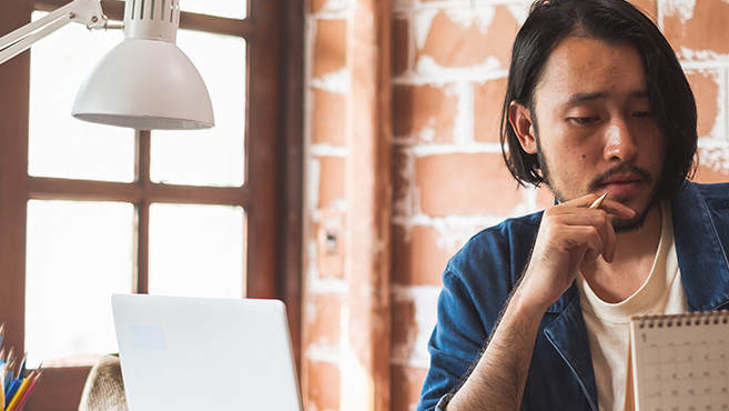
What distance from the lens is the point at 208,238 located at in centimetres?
237

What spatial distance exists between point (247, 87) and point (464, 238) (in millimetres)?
647

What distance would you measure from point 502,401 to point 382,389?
2.84ft

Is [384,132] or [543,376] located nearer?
[543,376]

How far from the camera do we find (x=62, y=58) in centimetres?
215

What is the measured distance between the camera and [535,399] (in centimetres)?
148

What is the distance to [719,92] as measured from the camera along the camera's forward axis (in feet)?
6.17

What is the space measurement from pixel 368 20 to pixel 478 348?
94cm

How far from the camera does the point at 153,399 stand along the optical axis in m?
1.27

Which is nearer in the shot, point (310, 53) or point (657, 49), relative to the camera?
point (657, 49)

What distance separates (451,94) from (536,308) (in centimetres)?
88

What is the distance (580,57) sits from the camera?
149cm

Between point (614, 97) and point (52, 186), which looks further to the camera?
point (52, 186)

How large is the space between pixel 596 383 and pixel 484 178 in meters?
0.75

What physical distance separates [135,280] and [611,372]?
1163 millimetres

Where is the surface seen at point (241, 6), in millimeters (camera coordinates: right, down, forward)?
(-288, -465, 2424)

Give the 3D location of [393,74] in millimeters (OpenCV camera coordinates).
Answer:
(62, -283, 2263)

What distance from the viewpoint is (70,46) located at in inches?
84.9

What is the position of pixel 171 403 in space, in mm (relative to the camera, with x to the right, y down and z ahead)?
(-233, 239, 1236)

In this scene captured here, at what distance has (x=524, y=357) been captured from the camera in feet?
4.52

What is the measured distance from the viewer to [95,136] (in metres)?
2.20
